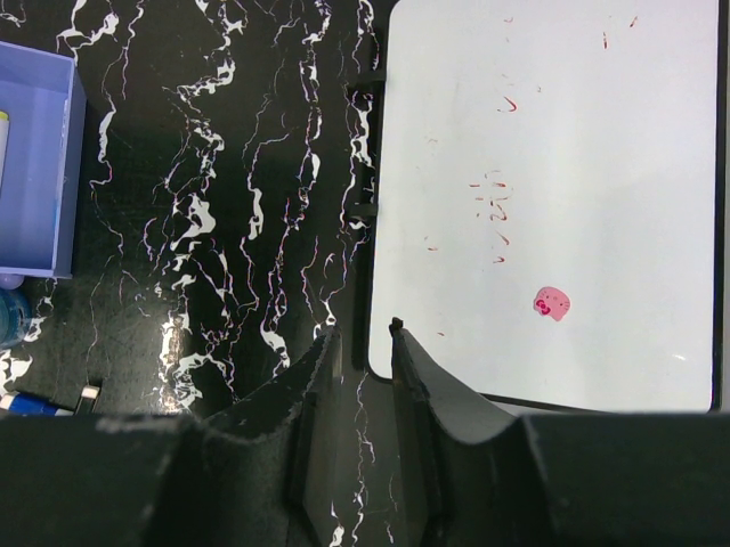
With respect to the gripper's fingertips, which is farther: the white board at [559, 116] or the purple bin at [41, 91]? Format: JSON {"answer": "purple bin"}
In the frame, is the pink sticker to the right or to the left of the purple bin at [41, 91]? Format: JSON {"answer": "right"}
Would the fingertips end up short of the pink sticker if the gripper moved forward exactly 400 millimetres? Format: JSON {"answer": false}
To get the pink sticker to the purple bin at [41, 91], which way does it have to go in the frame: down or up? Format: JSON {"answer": "up"}
